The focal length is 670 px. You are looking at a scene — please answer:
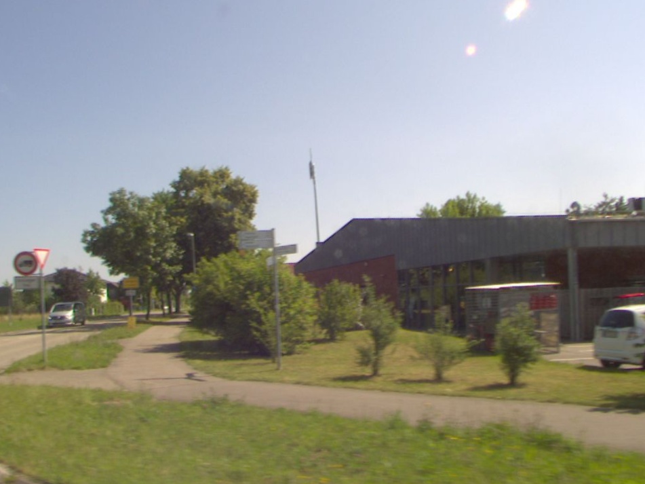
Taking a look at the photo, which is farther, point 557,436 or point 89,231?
point 89,231

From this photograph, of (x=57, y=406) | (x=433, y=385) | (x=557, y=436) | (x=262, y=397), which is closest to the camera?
(x=557, y=436)

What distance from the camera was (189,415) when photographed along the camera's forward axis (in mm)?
8555

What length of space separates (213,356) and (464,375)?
829 centimetres

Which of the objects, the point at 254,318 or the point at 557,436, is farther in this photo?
the point at 254,318

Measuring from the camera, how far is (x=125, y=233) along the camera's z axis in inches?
1653

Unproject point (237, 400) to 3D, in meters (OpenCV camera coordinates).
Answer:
(-1.33, 2.34, 10.06)

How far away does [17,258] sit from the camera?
1646 centimetres

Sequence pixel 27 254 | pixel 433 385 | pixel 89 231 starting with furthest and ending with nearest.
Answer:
pixel 89 231, pixel 27 254, pixel 433 385

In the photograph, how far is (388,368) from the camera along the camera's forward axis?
1547cm

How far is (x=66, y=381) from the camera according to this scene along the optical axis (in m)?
13.5

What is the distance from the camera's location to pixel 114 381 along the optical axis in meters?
13.8

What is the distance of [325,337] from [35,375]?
40.8ft

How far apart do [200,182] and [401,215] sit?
17.2 metres

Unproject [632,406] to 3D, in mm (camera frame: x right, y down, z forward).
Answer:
(4392, 2246, 9577)

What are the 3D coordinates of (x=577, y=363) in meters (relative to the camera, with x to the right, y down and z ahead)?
(6.76, 3.12, 17.97)

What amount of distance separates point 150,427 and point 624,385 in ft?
29.8

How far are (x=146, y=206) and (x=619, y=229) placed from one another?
95.0 feet

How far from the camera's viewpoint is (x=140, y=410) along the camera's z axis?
867 centimetres

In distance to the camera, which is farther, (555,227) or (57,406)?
(555,227)

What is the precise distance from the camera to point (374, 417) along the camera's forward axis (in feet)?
28.0

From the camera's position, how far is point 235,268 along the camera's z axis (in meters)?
23.9

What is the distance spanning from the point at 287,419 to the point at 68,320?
149 feet
